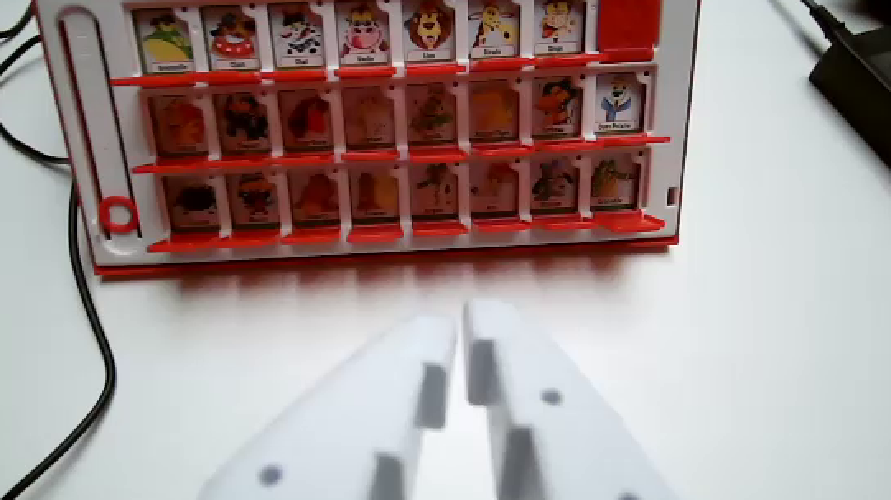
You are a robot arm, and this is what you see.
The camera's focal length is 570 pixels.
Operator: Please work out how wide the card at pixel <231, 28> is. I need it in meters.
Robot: ~0.023 meters
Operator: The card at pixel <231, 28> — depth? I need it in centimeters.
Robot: ~27.2 centimeters
